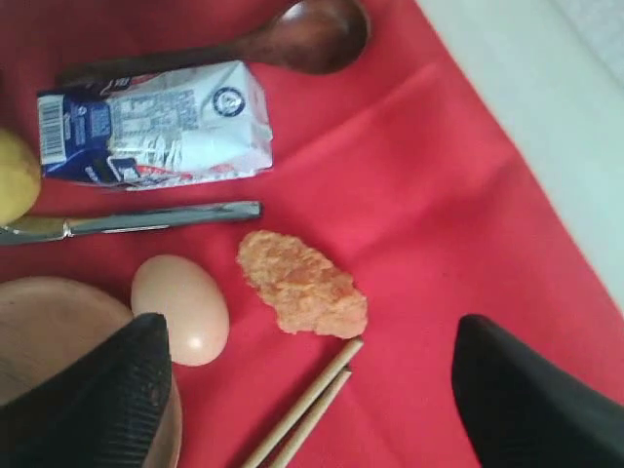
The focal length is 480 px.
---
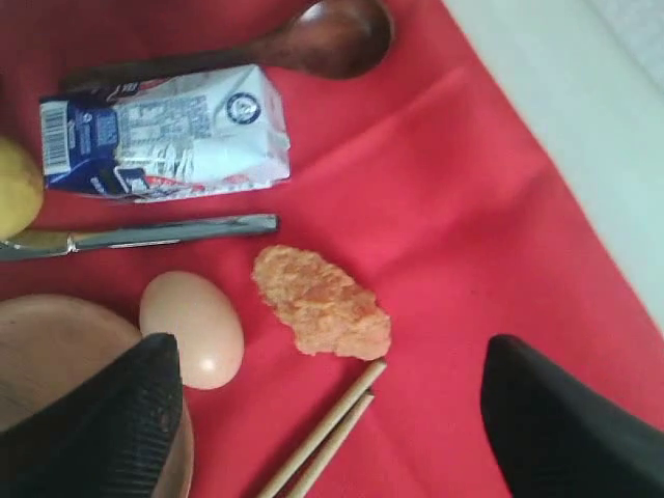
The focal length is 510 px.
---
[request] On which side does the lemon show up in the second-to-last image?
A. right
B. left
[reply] B
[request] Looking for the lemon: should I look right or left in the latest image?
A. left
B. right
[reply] A
